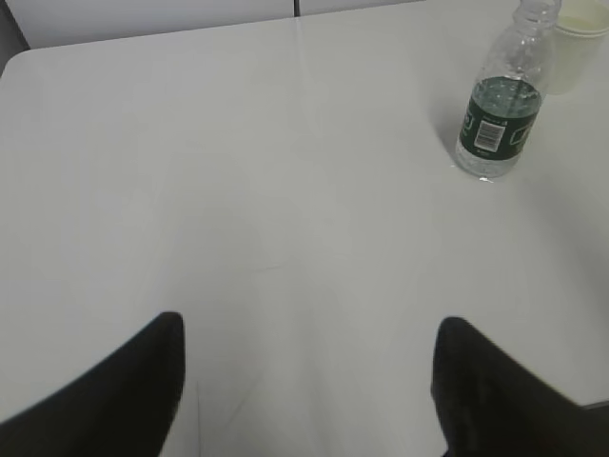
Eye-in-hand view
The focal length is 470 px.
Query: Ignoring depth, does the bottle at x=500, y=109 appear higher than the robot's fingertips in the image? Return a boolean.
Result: True
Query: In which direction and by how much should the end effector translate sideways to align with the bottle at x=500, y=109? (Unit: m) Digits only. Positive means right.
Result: 0.167
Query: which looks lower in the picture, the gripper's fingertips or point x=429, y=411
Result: Point x=429, y=411
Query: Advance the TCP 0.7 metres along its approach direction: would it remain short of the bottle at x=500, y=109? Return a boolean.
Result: False
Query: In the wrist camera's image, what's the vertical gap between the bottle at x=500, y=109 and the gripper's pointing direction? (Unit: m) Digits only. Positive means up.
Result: 0.009
